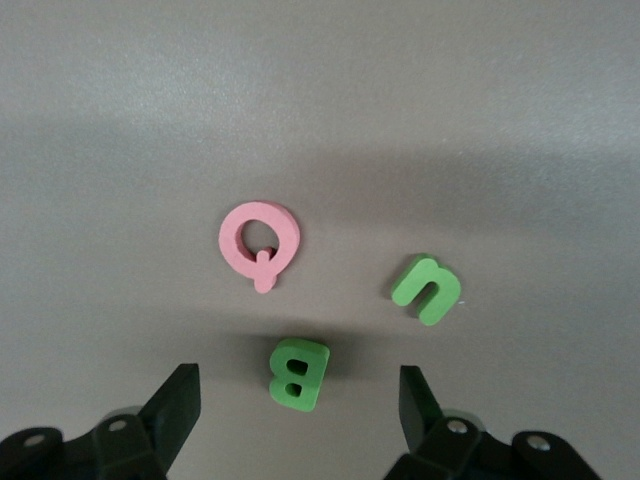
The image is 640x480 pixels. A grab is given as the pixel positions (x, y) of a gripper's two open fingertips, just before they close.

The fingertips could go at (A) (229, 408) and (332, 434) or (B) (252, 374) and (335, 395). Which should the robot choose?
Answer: B

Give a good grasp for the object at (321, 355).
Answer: [[247, 360], [346, 380]]

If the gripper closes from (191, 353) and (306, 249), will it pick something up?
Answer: No

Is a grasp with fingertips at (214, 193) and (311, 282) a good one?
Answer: Yes

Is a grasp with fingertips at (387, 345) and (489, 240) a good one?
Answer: Yes

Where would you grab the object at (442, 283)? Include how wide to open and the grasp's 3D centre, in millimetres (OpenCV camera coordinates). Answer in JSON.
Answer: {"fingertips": [[381, 255], [467, 317]], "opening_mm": 47, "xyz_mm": [44, 18, 166]}

